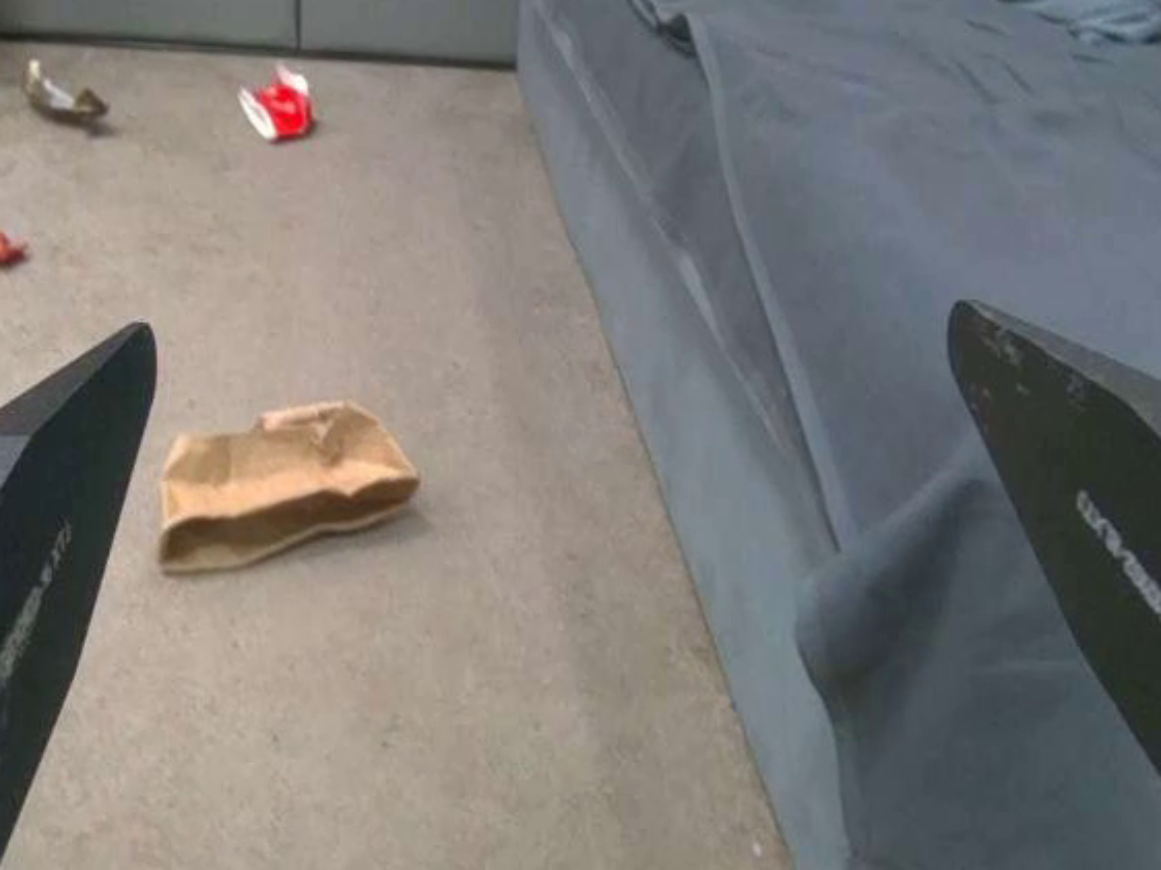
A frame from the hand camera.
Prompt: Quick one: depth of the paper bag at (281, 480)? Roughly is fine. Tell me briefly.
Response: The paper bag at (281, 480) lies at roughly 0.84 m from the camera.

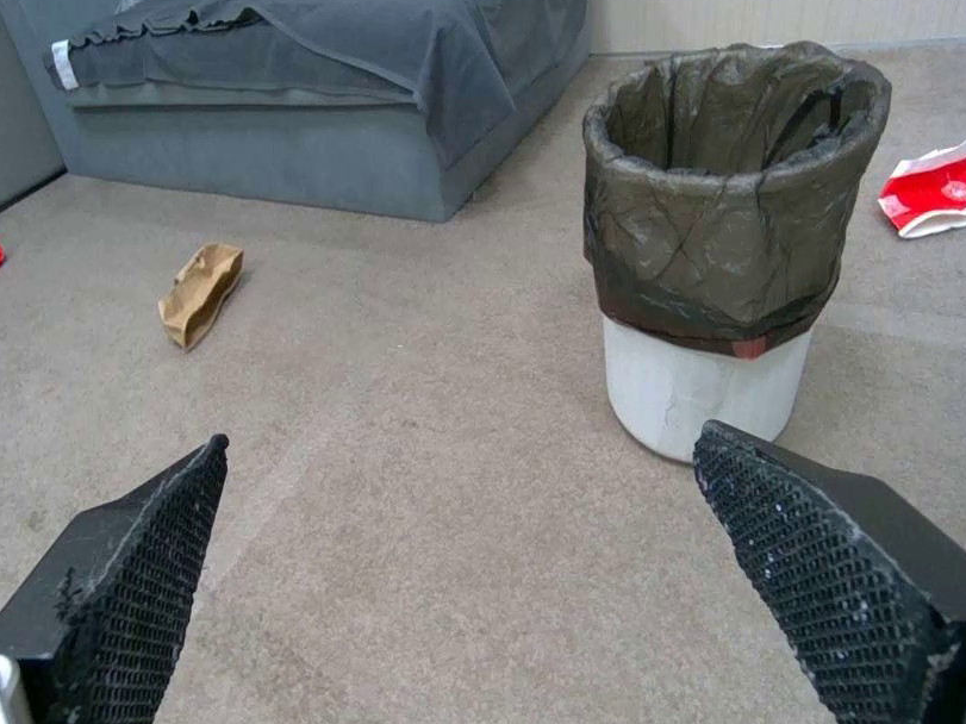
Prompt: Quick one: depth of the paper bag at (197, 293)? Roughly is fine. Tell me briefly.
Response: The paper bag at (197, 293) lies at roughly 1.06 m from the camera.

